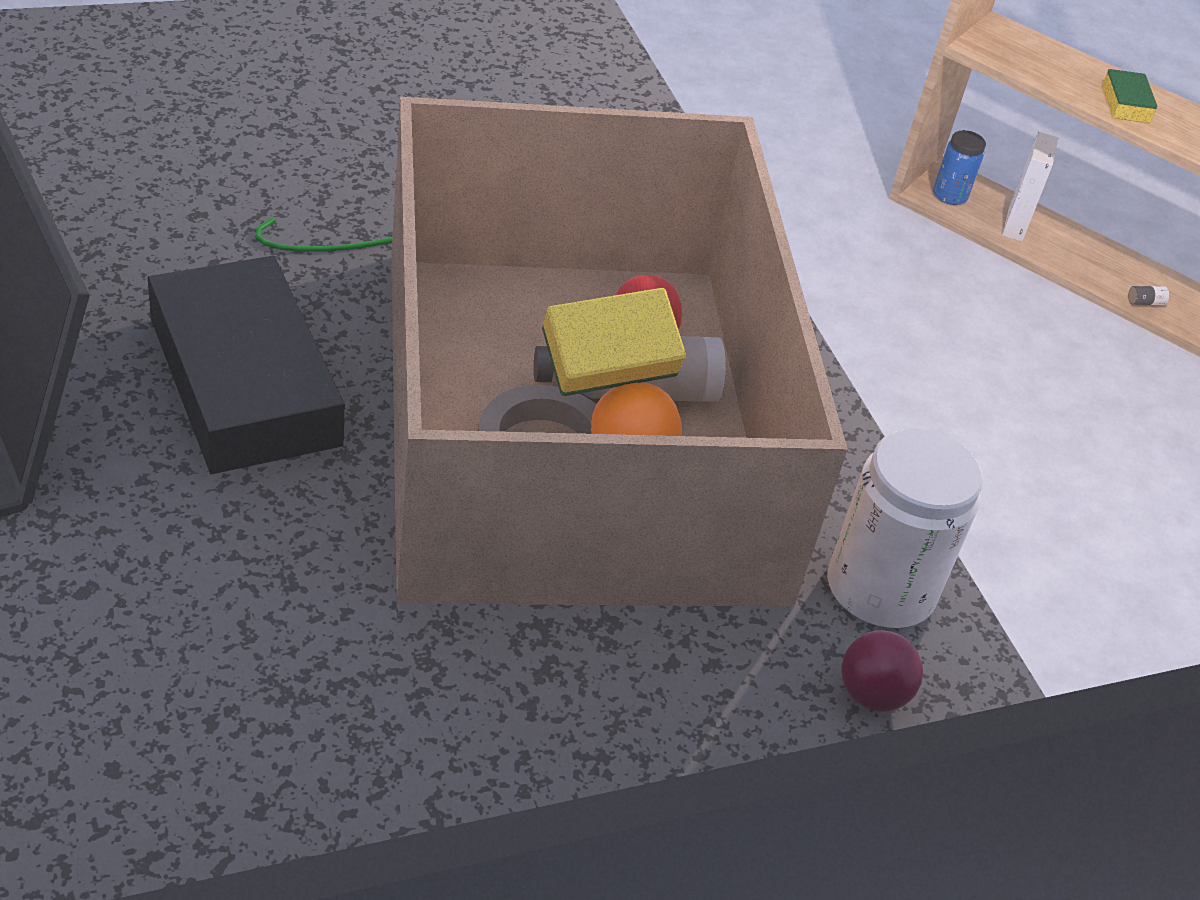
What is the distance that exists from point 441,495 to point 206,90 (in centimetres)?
69.1

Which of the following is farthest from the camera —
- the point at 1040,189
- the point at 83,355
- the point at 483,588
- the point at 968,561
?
the point at 1040,189

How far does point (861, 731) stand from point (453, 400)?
43.0 centimetres

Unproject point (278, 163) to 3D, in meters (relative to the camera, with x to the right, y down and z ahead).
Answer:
(-0.304, -0.271, 1.548)

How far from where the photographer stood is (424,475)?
1.101 meters

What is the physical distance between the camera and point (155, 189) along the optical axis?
1.496 meters

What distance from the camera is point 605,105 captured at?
1.692 meters

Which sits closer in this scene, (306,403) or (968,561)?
(306,403)

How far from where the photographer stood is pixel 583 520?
3.769ft

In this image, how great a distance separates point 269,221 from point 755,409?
1.578 feet

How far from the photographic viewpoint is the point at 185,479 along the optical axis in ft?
4.105

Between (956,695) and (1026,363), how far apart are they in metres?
1.660

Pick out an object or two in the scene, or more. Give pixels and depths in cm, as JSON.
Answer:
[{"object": "box", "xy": [245, 364], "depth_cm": 128.0}, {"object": "ball", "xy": [882, 671], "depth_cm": 114.4}]

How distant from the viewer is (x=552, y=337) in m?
1.239

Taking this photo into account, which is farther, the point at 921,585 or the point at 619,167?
the point at 619,167

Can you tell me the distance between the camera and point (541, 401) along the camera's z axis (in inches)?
52.37

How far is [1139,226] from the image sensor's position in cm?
309.8

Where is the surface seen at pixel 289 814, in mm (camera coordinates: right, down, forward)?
(-201, 236, 1059)
